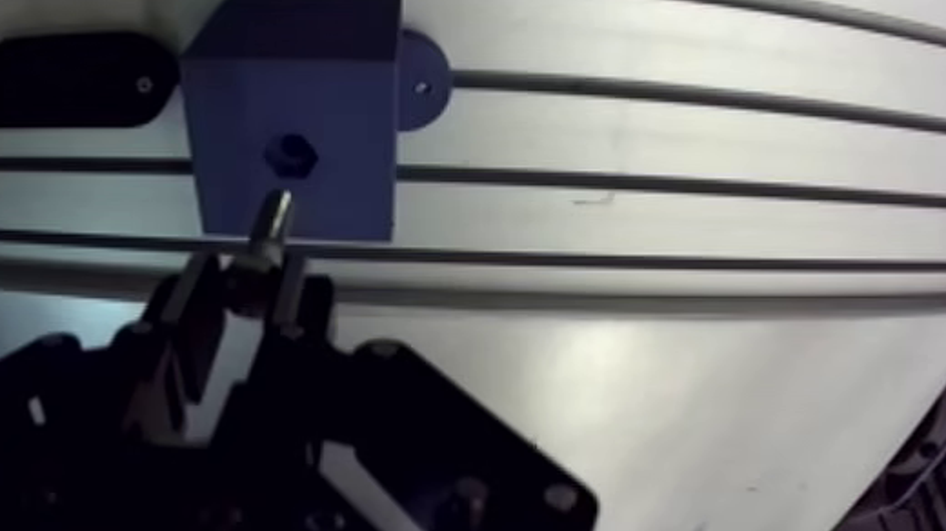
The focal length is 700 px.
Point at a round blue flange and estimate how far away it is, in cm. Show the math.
Location: (426, 79)
Edges: (425, 37), (425, 124)
Apparent size = 124 - 37 = 87 px
Physical size ≈ 3.8 cm
Distance = focal length * physical size / apparent size = 700 * 3.8 / 87 = 30.6 cm
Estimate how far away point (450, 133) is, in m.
0.32
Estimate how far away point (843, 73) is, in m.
0.28
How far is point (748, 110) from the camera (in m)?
0.30
